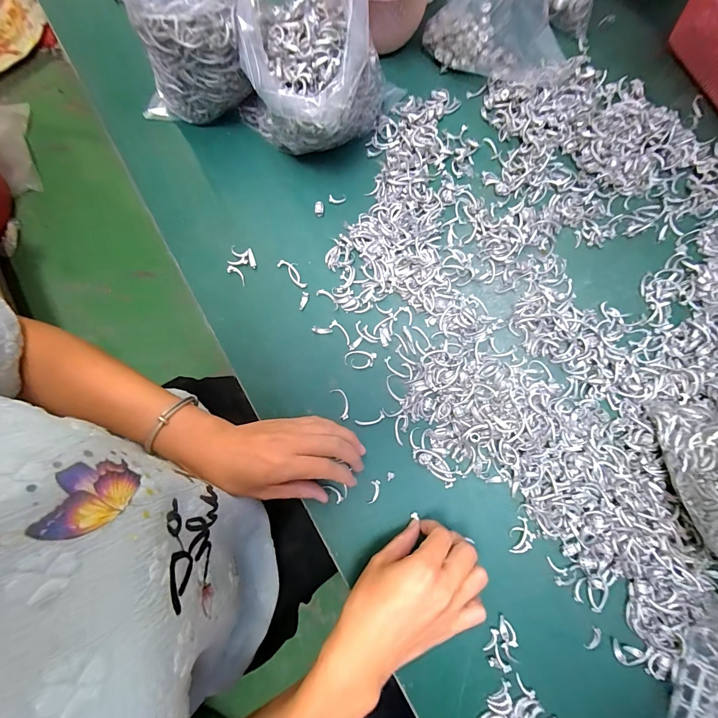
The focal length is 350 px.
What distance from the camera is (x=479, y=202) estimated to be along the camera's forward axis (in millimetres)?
397

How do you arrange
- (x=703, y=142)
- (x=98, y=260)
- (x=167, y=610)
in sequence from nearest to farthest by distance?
(x=167, y=610) < (x=703, y=142) < (x=98, y=260)

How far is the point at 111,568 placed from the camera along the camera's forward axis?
18.0cm

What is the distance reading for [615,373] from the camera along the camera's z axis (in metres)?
0.354

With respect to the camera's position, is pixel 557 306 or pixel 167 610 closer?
pixel 167 610

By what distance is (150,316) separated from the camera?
3.456 ft

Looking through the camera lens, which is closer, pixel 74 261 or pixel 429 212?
pixel 429 212

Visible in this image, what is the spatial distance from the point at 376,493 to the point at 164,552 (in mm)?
182

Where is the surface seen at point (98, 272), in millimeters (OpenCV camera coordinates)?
(-876, -291, 1172)

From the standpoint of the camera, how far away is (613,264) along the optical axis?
0.387 meters

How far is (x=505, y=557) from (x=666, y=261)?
14.27 inches

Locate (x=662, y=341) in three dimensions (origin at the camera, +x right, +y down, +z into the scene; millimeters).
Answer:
(320, -19, 367)

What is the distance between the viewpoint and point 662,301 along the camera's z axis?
0.375 metres

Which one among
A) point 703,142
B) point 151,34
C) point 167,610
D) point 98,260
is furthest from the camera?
point 98,260

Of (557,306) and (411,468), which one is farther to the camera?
(557,306)

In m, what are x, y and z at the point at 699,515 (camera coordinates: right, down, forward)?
(0.278, 0.128, 0.285)

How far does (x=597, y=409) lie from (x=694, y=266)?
0.204m

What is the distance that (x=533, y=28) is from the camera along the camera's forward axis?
1.231ft

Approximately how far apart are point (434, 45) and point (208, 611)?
61.6cm

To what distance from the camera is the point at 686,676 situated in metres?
0.297

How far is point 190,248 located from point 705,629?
0.605 metres

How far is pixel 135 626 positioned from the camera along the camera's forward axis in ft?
0.577

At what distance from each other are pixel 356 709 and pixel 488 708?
142 mm
